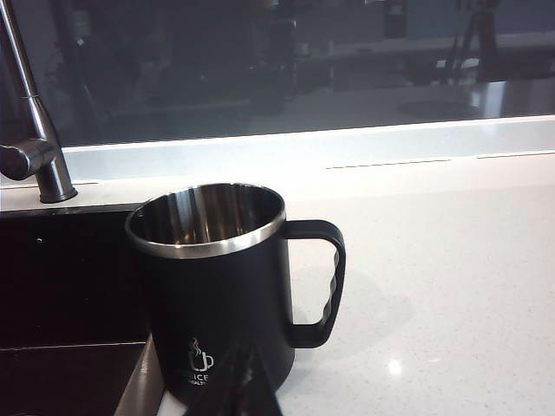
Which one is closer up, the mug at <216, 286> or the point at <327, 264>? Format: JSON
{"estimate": "mug at <216, 286>"}
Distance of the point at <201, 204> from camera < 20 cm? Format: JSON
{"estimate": false}
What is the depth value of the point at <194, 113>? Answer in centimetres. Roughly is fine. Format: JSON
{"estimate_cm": 59}
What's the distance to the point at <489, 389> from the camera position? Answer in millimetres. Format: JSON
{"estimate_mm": 225}
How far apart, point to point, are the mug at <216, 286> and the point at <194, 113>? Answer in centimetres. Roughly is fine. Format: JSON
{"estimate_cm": 46}
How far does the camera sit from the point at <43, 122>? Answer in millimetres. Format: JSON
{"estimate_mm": 521}
